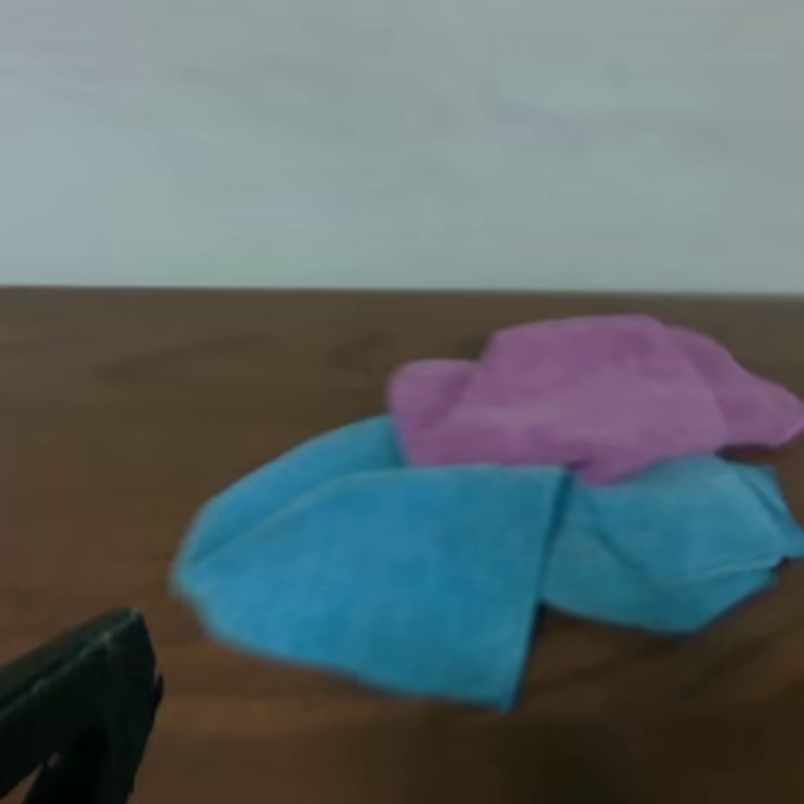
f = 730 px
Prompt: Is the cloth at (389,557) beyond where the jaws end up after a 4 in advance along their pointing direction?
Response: Yes

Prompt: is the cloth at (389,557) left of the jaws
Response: Yes

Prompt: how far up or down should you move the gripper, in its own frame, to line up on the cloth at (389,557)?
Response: Down by 4.8 in

